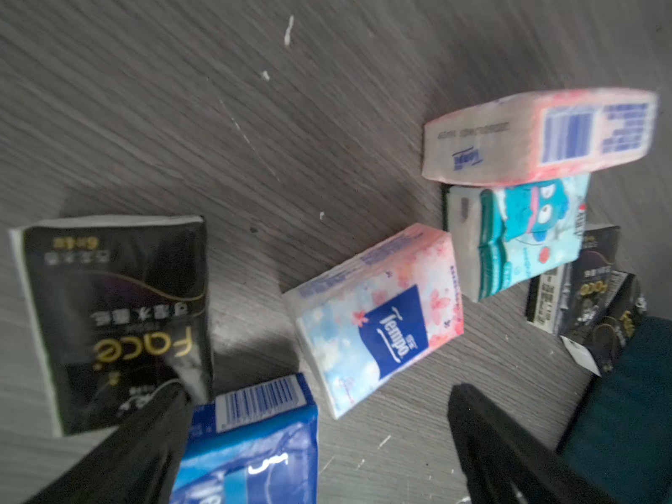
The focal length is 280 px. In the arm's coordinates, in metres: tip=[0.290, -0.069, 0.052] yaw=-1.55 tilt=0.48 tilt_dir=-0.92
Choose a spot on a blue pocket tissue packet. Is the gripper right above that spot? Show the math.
Blue pocket tissue packet: pixel (251, 450)
Spot straight below the gripper: (279, 342)
Gap right in the image: about -0.019 m
Gap up in the image: about -0.023 m
Image right, in the arm's axes = (cos(yaw), sin(yaw)) = (cos(-1.55), sin(-1.55)) = (0.021, -1.000)
Image up, in the arm's axes = (-sin(yaw), cos(yaw)) = (1.000, 0.021)
Move = gap right * image right + gap up * image up = -0.019 * (0.021, -1.000) + (-0.023) * (1.000, 0.021) = (-0.023, 0.019) m
Goal = tip + move = (0.290, -0.069) + (-0.023, 0.019) = (0.267, -0.050) m
Length of the move = sqrt((-0.023)^2 + 0.019^2) = 0.030 m
Lined up (within 0.02 m)? 0.030 >= 0.02, so no
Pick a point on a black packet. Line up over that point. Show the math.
Black packet: pixel (114, 274)
Spot straight below the gripper: (279, 342)
Gap right in the image: about -0.055 m
Gap up in the image: about 0.044 m
Image right, in the arm's axes = (cos(yaw), sin(yaw)) = (cos(-1.55), sin(-1.55)) = (0.021, -1.000)
Image up, in the arm's axes = (-sin(yaw), cos(yaw)) = (1.000, 0.021)
Move = gap right * image right + gap up * image up = -0.055 * (0.021, -1.000) + 0.044 * (1.000, 0.021) = (0.043, 0.056) m
Goal = tip + move = (0.290, -0.069) + (0.043, 0.056) = (0.333, -0.013) m
Length of the move = sqrt(0.043^2 + 0.056^2) = 0.071 m
Already lined up (within 0.02 m)? 0.071 >= 0.02, so no
